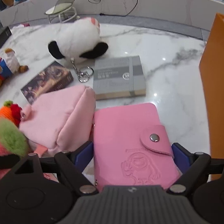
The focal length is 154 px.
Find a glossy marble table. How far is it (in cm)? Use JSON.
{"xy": [176, 93], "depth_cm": 23.8}
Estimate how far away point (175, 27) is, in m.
1.12
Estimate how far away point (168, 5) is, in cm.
104.4
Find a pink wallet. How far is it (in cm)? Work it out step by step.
Location: (127, 134)
Endpoints: (93, 148), (171, 145)
Size in pixels = sqrt((171 - 93)**2 + (148 - 145)**2) = 78 px
Real size ~ 7.0 cm
Distance from the camera = focal length * real size / size in pixels = 154 * 7.0 / 78 = 13.8 cm
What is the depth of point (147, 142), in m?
0.13
